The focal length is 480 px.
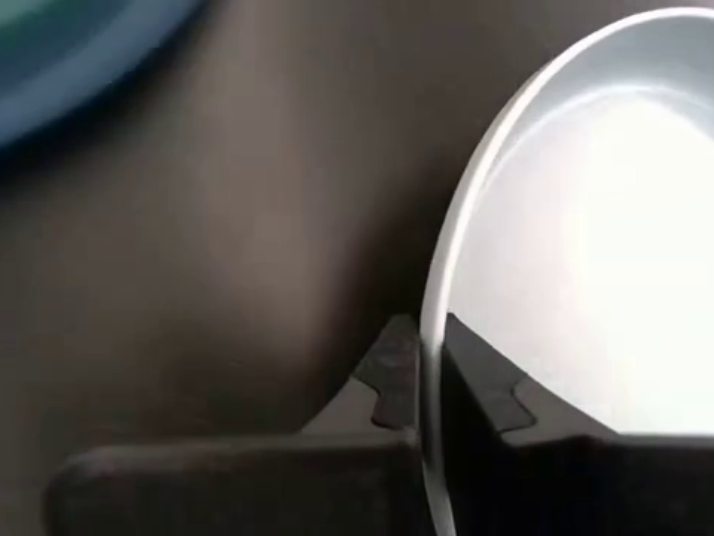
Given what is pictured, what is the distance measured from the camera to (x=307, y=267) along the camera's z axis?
14.3 cm

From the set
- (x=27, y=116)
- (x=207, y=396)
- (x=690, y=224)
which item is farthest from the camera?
(x=690, y=224)

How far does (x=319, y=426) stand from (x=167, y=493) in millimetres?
28

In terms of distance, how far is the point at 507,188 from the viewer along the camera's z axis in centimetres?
13.0

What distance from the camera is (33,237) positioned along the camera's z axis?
12.5 centimetres

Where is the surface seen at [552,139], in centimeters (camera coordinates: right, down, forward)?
(5.5, -3.6, 13.5)

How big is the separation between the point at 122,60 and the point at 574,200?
0.414ft

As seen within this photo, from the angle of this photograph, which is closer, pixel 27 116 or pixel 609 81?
pixel 27 116

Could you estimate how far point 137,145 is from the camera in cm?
13.6

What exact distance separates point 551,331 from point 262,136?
10.2 centimetres

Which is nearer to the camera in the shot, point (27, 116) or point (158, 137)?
point (27, 116)

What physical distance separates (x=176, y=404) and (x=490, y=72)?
15.3 cm

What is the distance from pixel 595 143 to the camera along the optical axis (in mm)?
140

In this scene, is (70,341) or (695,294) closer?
(70,341)

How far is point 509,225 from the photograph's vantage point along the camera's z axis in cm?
13.1

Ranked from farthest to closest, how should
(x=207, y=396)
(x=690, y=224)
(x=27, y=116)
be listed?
(x=690, y=224), (x=207, y=396), (x=27, y=116)

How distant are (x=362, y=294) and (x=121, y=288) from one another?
66 millimetres

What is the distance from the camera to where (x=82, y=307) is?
0.126m

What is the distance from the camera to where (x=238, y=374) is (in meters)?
0.132

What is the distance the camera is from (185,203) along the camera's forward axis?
137 millimetres

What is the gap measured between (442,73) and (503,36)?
0.034 meters

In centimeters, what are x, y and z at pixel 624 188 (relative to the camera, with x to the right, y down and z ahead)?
(8.2, -2.4, 14.5)

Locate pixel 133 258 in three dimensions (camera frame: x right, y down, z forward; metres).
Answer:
(-0.060, -0.003, 0.131)
